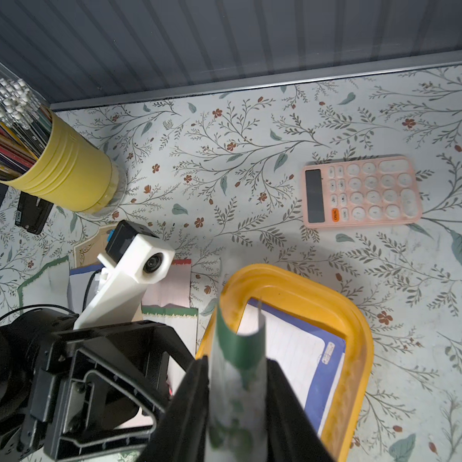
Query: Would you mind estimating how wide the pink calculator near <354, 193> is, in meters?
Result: about 0.085 m
